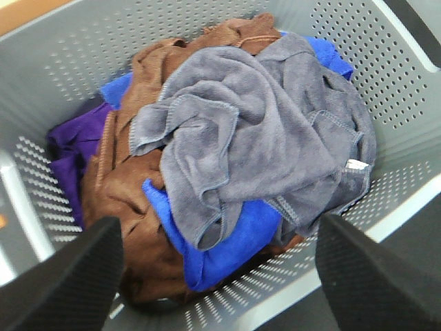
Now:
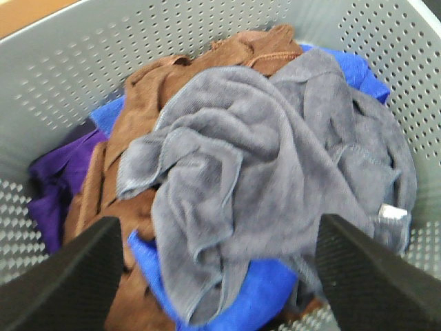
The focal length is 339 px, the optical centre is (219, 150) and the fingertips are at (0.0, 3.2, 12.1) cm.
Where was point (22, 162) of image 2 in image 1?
[42, 129]
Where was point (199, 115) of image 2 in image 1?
[197, 86]
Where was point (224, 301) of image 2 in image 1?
[224, 233]
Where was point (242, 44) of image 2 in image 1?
[230, 29]
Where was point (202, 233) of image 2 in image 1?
[205, 179]
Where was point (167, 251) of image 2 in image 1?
[176, 195]
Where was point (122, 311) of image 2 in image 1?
[140, 245]
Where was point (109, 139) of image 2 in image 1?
[120, 108]
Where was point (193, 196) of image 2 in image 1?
[195, 152]
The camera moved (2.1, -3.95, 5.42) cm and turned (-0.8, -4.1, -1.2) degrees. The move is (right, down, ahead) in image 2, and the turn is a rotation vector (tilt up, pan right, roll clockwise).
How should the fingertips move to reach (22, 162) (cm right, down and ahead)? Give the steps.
Match in image 1: (42, 129)
Lens distortion: small
With the camera's turn undone = (42, 129) rotated by (0.8, 4.1, 1.2) degrees = (72, 122)
Parallax in x = 72 − 22 = 50 px
Pixels from centre = 72 − 219 = -147 px
Depth = (focal length × move right − pixels from centre × move ahead) / parallax = (339 × 2.1 − (-147) × 5.42) / 50 = (711.9 − (-796.74)) / 50 = 1508.64 / 50 = 30.2 cm
Right of the camera ≈ -17.3 cm
Down from the camera ≈ 1.1 cm
From the fingertips = (right, down, depth) − fingertips = (-17.3, 1.1, 30.2) − (0.0, 3.2, 12.1) = (-17.3, -2.1, 18.1) cm
Between the fingers? no
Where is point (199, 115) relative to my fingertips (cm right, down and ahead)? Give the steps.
Match in image 1: (197, 86)
Lens distortion: small
With the camera's turn undone = (197, 86) rotated by (0.8, 4.1, 1.2) degrees = (223, 81)
Parallax in y = 81 − 115 = -34 px
Pixels from centre = 81 − 150 = -69 px
Depth = (focal length × move down − pixels from centre × move ahead) / parallax = (339 × (-3.95) − (-69) × 5.42) / (-34) = (-1339.05 − (-373.98)) / (-34) = -965.07 / (-34) = 28.4 cm
Right of the camera = (x − centre x) × depth / focal length = (199 − 219) × 28.4 / 339 = -1.7 cm
Down from the camera = (y − centre y) × depth / focal length = (115 − 150) × 28.4 / 339 = -2.9 cm
From the fingertips = (right, down, depth) − fingertips = (-1.7, -2.9, 28.4) − (0.0, 3.2, 12.1) = (-1.7, -6.1, 16.3) cm
Between the fingers? no
